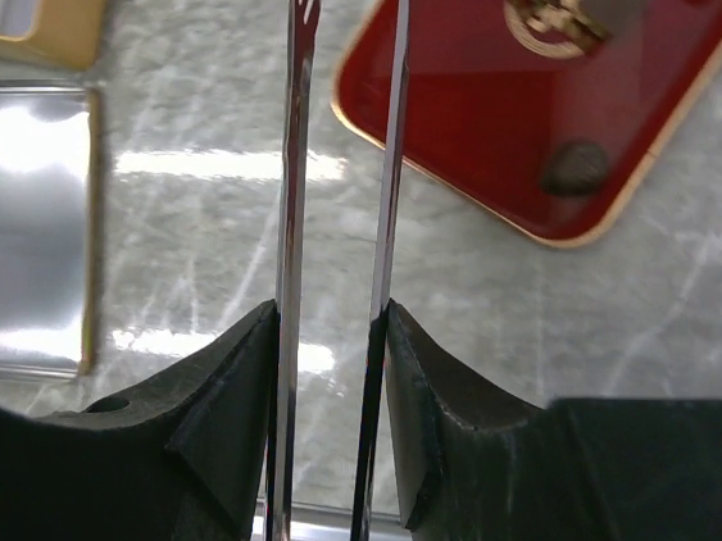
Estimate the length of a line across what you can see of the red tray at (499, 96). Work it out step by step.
True size ≈ 14.5 cm
Edges: (409, 98), (695, 98)
Apparent size = 695 - 409 = 286 px
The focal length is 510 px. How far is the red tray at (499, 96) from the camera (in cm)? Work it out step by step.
Distance = focal length · true size / apparent size = 510 · 14.5 / 286 = 25.9 cm
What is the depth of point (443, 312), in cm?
29.2
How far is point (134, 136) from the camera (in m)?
0.319
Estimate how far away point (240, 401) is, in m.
0.099
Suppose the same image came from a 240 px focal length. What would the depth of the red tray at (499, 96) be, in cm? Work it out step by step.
Distance = focal length · true size / apparent size = 240 · 14.5 / 286 = 12.2 cm
